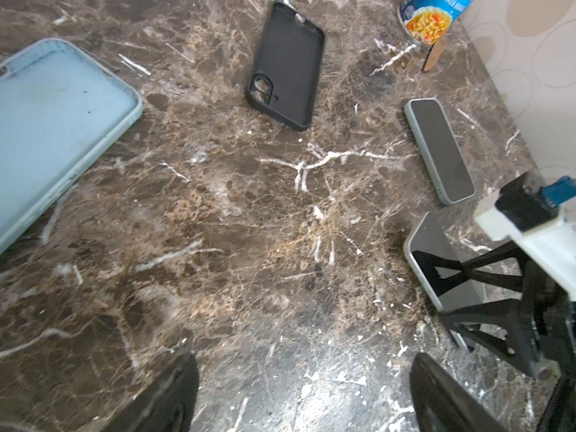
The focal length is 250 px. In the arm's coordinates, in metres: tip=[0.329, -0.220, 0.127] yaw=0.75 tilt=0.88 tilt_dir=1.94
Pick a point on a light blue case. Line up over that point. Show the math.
Light blue case: at (36, 148)
Going straight down, the gripper lands at: (238, 343)
Error right in the picture ≈ -0.145 m
Error up in the picture ≈ 0.120 m
Picture right, in the arm's axes = (cos(yaw), sin(yaw)) = (cos(0.75), sin(0.75)) = (0.732, 0.682)
Picture up, in the arm's axes = (-sin(yaw), cos(yaw)) = (-0.682, 0.732)
Move = error right × picture right + error up × picture up = -0.145 × (0.732, 0.682) + 0.120 × (-0.682, 0.732) = (-0.188, -0.011) m
Target = tip + move = (0.329, -0.220) + (-0.188, -0.011) = (0.141, -0.231) m
Distance to move = √((-0.188)² + (-0.011)²) = 0.188 m
Already lined up (within 0.02 m)? 0.188 ≥ 0.02, so no
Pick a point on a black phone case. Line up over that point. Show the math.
Black phone case: at (285, 66)
Going straight down, the gripper lands at: (238, 343)
Error right in the picture ≈ 0.030 m
Error up in the picture ≈ 0.266 m
Picture right, in the arm's axes = (cos(yaw), sin(yaw)) = (cos(0.75), sin(0.75)) = (0.732, 0.682)
Picture up, in the arm's axes = (-sin(yaw), cos(yaw)) = (-0.682, 0.732)
Move = error right × picture right + error up × picture up = 0.030 × (0.732, 0.682) + 0.266 × (-0.682, 0.732) = (-0.159, 0.215) m
Target = tip + move = (0.329, -0.220) + (-0.159, 0.215) = (0.170, -0.005) m
Distance to move = √((-0.159)² + 0.215²) = 0.267 m
Already lined up (within 0.02 m)? 0.267 ≥ 0.02, so no
